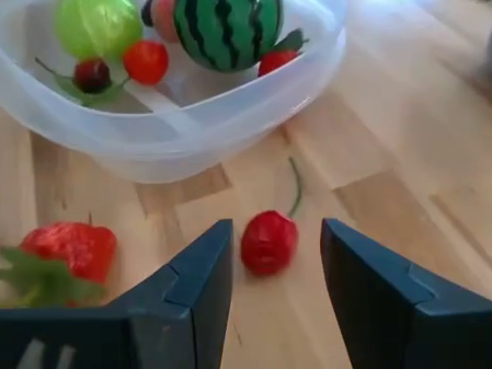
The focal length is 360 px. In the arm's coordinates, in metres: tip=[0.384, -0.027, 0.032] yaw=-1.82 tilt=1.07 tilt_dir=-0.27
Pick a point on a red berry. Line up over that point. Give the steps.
Red berry: at (269, 239)
Where the gripper would land: (271, 290)
Gap right in the picture ≈ -0.002 m
Gap up in the picture ≈ 0.014 m
Picture right, in the arm's axes = (cos(yaw), sin(yaw)) = (cos(-1.82), sin(-1.82)) = (-0.247, -0.969)
Picture up, in the arm's axes = (-sin(yaw), cos(yaw)) = (0.969, -0.247)
Move = gap right × picture right + gap up × picture up = -0.002 × (-0.247, -0.969) + 0.014 × (0.969, -0.247) = (0.014, -0.002) m
New position = tip + move = (0.384, -0.027) + (0.014, -0.002) = (0.398, -0.029) m
Length of the move = √(0.014² + (-0.002)²) = 0.014 m
Lined up before the move (within 0.02 m)? 0.014 < 0.02, so yes
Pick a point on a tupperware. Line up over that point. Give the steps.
Tupperware: at (186, 122)
Where the gripper would land: (271, 290)
Gap right in the picture ≈ -0.033 m
Gap up in the picture ≈ 0.045 m
Picture right, in the arm's axes = (cos(yaw), sin(yaw)) = (cos(-1.82), sin(-1.82)) = (-0.247, -0.969)
Picture up, in the arm's axes = (-sin(yaw), cos(yaw)) = (0.969, -0.247)
Move = gap right × picture right + gap up × picture up = -0.033 × (-0.247, -0.969) + 0.045 × (0.969, -0.247) = (0.052, 0.021) m
New position = tip + move = (0.384, -0.027) + (0.052, 0.021) = (0.436, -0.006) m
Length of the move = √(0.052² + 0.021²) = 0.056 m
Lined up before the move (within 0.02 m)? 0.056 ≥ 0.02, so no
